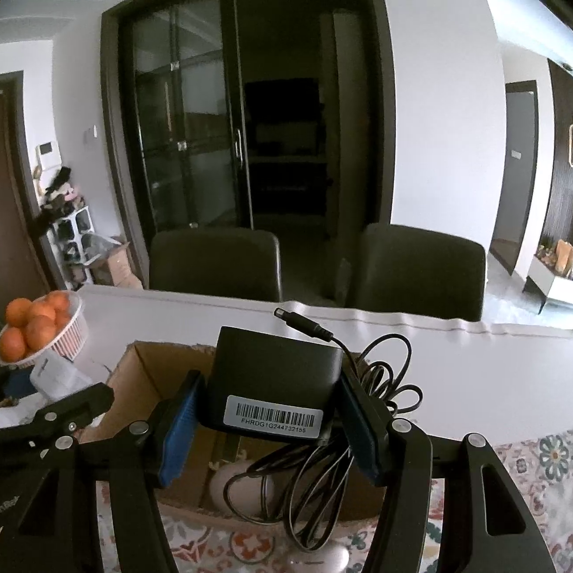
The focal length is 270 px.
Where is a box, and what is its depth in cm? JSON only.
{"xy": [109, 271], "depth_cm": 153.1}
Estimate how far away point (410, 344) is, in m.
0.435
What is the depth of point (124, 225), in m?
1.533
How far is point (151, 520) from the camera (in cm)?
4.1
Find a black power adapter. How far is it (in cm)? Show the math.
Pixel: (270, 386)
Edge pixels: (210, 376), (331, 398)
Span in the image = sqrt((331 - 210)^2 + (398 - 376)^2) = 123 px
Actual span ≈ 4.7 cm
Depth = focal length * actual span / span in the image = 270 * 4.7 / 123 = 10.3 cm
